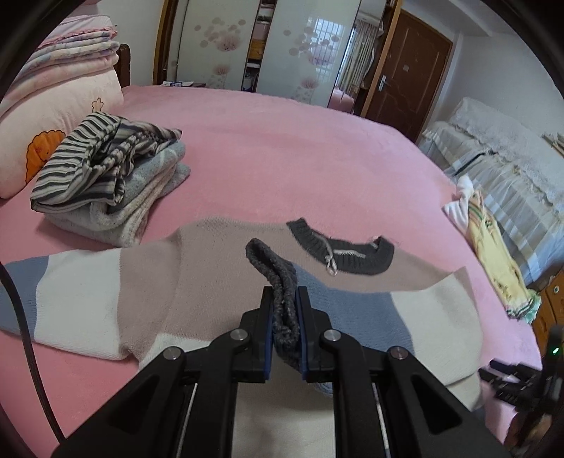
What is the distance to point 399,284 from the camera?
27.4 cm

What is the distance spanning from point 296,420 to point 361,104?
7.484ft

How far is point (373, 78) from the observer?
1.484 meters

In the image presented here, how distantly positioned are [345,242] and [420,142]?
1.925m

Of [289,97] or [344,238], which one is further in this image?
[289,97]

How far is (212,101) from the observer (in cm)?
86.3

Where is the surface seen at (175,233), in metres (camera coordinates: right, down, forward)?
(-0.132, -0.007, 0.249)

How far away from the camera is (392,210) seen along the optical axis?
0.423m

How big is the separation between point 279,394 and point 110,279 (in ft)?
0.697

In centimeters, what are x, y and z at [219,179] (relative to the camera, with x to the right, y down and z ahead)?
(-11.3, -10.9, 37.6)

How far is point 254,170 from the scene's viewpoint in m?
0.420

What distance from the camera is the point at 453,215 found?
488mm

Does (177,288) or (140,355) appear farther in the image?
(177,288)

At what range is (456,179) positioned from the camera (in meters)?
1.099

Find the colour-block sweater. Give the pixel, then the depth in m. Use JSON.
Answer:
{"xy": [176, 282], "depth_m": 0.208}

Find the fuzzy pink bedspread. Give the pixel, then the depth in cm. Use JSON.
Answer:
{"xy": [282, 148], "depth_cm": 52.9}

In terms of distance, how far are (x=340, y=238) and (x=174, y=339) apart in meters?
0.262

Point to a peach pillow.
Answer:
(53, 116)

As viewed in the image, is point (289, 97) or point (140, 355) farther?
point (289, 97)

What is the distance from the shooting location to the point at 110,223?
0.657 feet
